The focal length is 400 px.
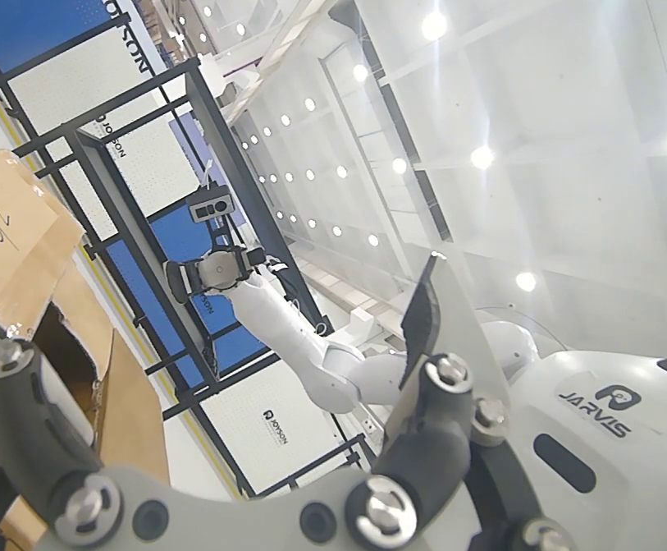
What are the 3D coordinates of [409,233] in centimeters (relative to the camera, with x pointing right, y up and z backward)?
(127.9, 72.6, -717.5)

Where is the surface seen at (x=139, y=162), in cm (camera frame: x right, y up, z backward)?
(-150.2, 88.6, -279.3)

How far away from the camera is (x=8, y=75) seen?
2.25 meters

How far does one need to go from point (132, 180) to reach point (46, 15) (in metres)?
1.35

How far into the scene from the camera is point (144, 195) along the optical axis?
2.87 metres

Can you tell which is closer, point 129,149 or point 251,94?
point 129,149

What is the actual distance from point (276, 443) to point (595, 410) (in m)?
3.66

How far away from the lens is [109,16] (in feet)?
7.99

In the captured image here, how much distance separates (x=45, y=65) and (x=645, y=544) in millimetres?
3529

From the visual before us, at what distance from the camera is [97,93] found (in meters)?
2.55

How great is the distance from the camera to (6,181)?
0.29 meters

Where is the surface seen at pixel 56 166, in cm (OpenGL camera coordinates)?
(-87.6, 34.7, -107.2)

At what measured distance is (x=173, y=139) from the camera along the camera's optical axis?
9.374 feet

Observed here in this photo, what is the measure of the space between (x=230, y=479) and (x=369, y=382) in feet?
10.96

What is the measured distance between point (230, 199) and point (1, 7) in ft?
10.62

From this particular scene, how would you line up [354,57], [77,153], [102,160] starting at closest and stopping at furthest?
[77,153]
[102,160]
[354,57]

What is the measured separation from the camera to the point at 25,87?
2331 mm

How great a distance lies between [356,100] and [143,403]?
22.050 ft

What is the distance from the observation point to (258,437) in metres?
3.63

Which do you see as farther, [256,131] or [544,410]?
[256,131]

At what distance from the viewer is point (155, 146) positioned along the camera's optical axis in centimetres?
281.5

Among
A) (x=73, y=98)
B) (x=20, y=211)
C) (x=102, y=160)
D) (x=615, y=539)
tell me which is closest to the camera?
(x=20, y=211)

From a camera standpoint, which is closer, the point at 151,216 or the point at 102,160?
the point at 102,160
